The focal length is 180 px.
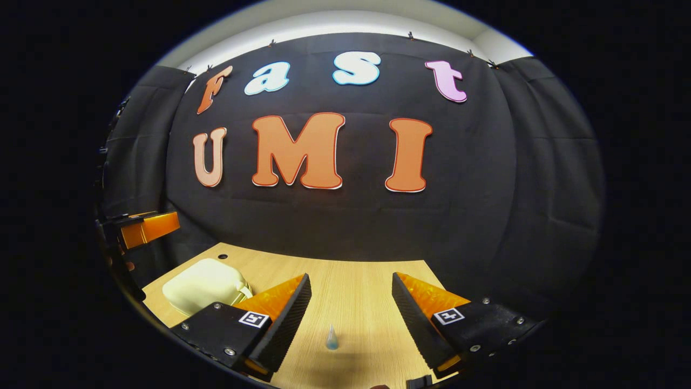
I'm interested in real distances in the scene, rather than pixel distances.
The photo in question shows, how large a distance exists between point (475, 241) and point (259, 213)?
94.9 centimetres

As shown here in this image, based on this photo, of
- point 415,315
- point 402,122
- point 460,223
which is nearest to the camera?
point 415,315

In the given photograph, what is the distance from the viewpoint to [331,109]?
1.671 feet

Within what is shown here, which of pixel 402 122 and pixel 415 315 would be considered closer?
pixel 415 315

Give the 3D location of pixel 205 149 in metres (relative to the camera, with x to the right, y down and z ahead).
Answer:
(-0.645, -0.261, 0.569)

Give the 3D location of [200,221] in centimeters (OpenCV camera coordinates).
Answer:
(-75.0, 12.7, 65.4)

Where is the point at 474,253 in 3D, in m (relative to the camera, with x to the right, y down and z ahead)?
(0.598, 0.282, 0.604)

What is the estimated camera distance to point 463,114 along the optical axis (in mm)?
473

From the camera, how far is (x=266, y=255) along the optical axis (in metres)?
0.689

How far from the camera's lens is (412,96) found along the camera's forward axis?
0.475 m

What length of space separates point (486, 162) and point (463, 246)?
42.3 centimetres

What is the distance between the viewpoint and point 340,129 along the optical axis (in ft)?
1.732

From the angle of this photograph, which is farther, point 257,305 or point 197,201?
point 197,201

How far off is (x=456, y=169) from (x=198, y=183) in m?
1.134

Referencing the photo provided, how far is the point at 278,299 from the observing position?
0.096 meters

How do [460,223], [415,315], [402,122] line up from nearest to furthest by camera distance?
[415,315]
[402,122]
[460,223]

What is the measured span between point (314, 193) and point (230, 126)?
0.484 metres

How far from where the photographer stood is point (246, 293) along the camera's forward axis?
12.70 inches

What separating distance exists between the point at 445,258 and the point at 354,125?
2.398 ft

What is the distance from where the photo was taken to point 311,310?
399 millimetres

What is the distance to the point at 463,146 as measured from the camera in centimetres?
51.1

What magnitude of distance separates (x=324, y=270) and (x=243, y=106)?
81.5cm

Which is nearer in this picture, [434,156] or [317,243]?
[434,156]
